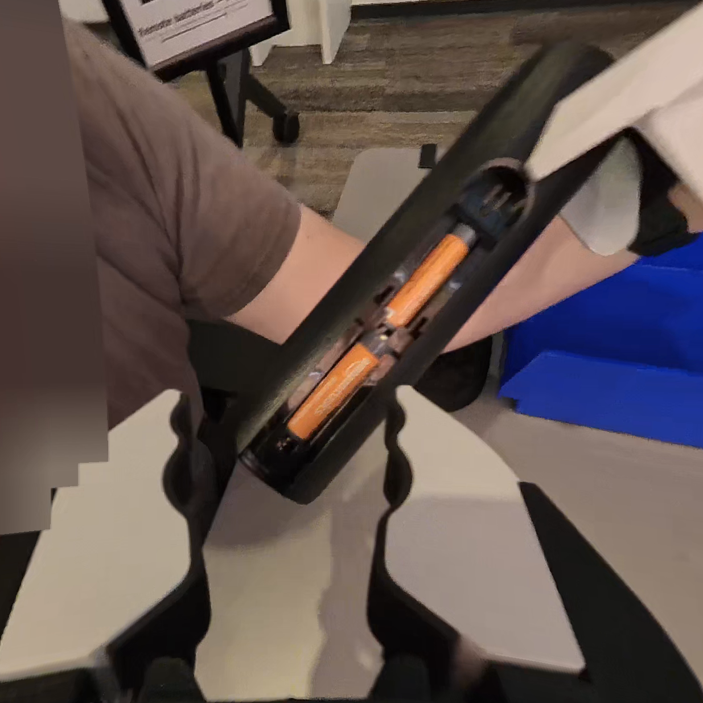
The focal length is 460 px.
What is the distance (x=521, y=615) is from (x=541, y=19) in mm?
2861

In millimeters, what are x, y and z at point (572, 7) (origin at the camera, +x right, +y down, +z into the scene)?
(941, -1480, 2431)

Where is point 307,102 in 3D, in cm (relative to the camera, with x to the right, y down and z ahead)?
(-21.8, -106.5, 219.0)

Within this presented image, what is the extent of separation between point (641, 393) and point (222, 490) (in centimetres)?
35.9

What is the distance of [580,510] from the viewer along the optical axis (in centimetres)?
35.3

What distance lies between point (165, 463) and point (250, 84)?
6.130 ft

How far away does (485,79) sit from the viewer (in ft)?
7.073

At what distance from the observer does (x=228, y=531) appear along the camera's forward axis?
34.9 cm

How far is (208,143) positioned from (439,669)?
31.2cm

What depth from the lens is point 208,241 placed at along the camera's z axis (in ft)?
0.986

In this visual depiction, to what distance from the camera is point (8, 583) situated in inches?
2.38

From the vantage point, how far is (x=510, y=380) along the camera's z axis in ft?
1.168

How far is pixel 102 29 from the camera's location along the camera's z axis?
2.580 metres

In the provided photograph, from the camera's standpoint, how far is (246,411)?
0.146 m

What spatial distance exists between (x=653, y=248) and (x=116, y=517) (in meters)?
0.312

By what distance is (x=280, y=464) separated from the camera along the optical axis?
144 mm

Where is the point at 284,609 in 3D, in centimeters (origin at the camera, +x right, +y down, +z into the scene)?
(-5.0, 19.2, 31.2)

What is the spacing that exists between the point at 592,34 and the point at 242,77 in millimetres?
1610
